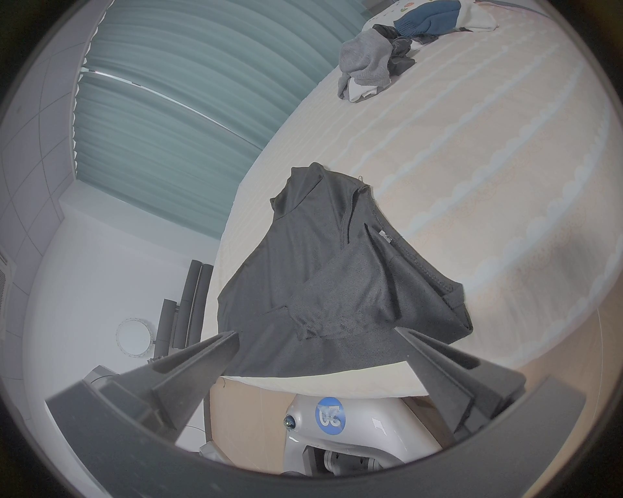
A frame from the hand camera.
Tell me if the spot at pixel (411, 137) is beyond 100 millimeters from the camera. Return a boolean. true
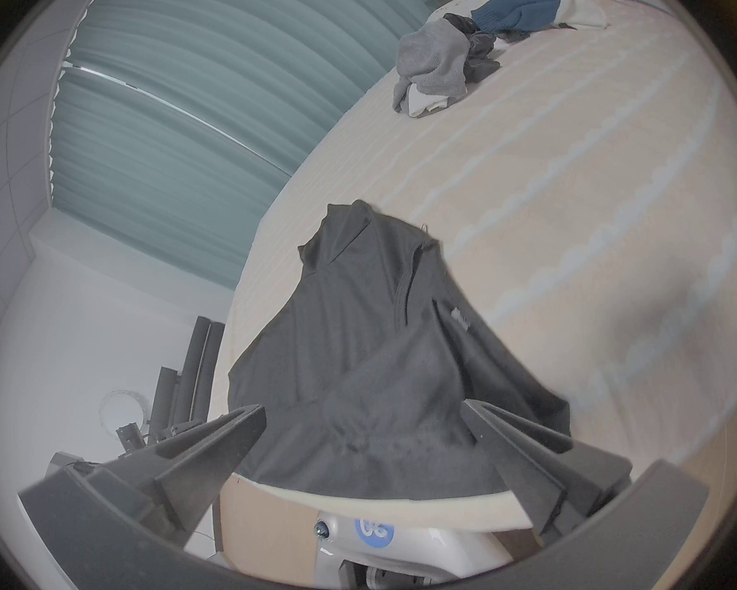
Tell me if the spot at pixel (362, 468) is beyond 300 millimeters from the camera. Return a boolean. false
